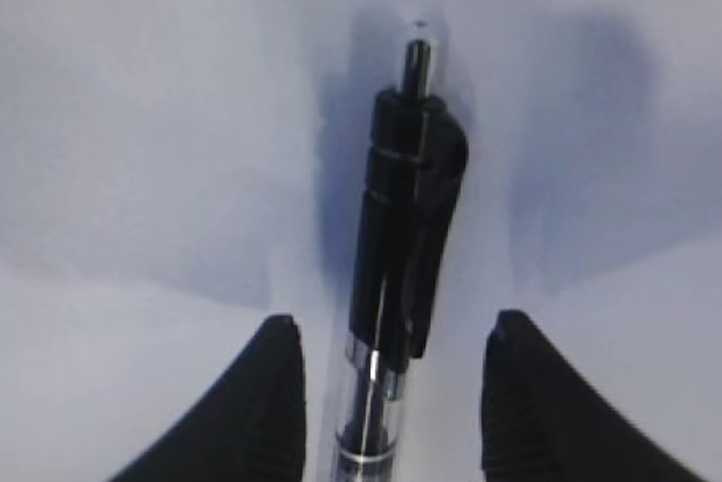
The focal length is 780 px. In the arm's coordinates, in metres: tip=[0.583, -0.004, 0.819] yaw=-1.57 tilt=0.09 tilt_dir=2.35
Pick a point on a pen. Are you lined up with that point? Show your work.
Pen: at (390, 348)
Going straight down, the gripper lands at: (390, 297)
Offset right in the picture ≈ 0.000 m
Offset up in the picture ≈ -0.010 m
Picture right, in the arm's axes = (cos(yaw), sin(yaw)) = (cos(-1.57), sin(-1.57)) = (0.001, -1.000)
Picture up, in the arm's axes = (-sin(yaw), cos(yaw)) = (1.000, 0.001)
Move = offset right * picture right + offset up * picture up = 0.000 * (0.001, -1.000) + (-0.010) * (1.000, 0.001) = (-0.010, 0.000) m
Goal = tip + move = (0.583, -0.004) + (-0.010, 0.000) = (0.573, -0.004) m
Length of the move = sqrt((-0.010)^2 + 0.000^2) = 0.010 m
Lined up (within 0.02 m)? 0.010 < 0.02, so yes
